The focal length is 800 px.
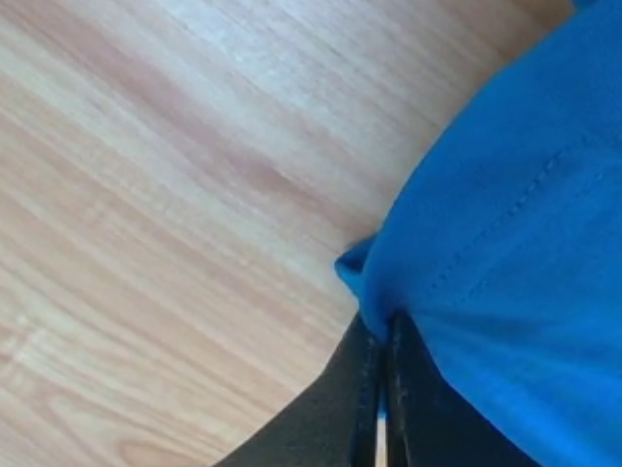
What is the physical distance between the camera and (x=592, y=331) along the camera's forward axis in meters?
0.135

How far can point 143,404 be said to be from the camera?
18.0cm

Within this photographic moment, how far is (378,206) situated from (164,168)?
39 millimetres

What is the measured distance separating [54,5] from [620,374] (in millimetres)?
115

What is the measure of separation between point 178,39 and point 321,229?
4.0 centimetres

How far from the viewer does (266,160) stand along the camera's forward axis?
0.454 feet

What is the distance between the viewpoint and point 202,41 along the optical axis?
0.426ft

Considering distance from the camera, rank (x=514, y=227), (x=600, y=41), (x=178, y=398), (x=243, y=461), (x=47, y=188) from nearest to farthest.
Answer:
(x=243, y=461), (x=600, y=41), (x=514, y=227), (x=47, y=188), (x=178, y=398)

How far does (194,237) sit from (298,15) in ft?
0.160

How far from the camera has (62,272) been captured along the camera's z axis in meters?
0.164

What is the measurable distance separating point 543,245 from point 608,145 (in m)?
0.021

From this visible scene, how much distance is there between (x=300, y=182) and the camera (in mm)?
139

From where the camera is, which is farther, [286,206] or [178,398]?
[178,398]

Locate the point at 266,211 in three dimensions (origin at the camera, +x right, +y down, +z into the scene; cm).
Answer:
(-0.8, -0.4, 14.4)

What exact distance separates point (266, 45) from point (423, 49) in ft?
0.082

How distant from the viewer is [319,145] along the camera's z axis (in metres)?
0.135

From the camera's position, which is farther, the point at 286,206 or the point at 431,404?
the point at 286,206

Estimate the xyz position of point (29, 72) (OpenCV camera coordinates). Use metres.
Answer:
(-0.048, -0.028, 0.141)

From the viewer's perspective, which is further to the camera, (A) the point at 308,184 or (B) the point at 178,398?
(B) the point at 178,398

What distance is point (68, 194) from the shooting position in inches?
6.04

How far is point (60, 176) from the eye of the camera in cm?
15.1

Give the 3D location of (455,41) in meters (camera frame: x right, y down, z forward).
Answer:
(0.022, -0.029, 0.119)

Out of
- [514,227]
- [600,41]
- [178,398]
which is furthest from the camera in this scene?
[178,398]
